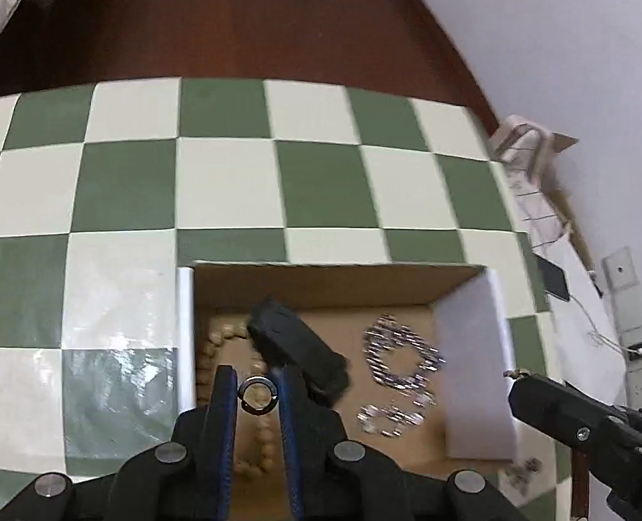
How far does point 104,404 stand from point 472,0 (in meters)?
1.397

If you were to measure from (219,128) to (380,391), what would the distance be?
227 mm

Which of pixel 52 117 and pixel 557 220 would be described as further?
pixel 557 220

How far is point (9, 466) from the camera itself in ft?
0.509

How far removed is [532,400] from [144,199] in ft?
0.838

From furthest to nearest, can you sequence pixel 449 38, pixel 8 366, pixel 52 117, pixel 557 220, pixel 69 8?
pixel 449 38 > pixel 69 8 > pixel 557 220 > pixel 52 117 > pixel 8 366

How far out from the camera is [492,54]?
1.000 m

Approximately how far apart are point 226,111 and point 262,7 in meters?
1.036

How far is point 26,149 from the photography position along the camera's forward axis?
23.3 centimetres

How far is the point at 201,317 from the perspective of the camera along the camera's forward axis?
0.224m

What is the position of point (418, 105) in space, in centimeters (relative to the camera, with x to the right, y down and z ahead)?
(10.4, -15.7, 37.3)

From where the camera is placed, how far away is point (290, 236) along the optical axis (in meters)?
0.271

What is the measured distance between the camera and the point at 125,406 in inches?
7.72

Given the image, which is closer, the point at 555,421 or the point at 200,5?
the point at 555,421

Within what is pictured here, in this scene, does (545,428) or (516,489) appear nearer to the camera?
(545,428)

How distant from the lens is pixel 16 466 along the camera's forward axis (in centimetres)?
15.7

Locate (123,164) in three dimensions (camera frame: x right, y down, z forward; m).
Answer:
(-0.141, -0.072, 0.254)

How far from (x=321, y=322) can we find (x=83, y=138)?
0.225 m

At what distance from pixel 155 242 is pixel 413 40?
52.60 inches

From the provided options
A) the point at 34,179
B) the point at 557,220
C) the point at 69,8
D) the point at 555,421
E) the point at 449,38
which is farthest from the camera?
the point at 449,38

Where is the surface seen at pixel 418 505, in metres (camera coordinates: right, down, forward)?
(0.023, 0.050, 0.069)

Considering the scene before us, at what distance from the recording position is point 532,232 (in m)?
0.722

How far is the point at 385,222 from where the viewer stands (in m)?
0.300
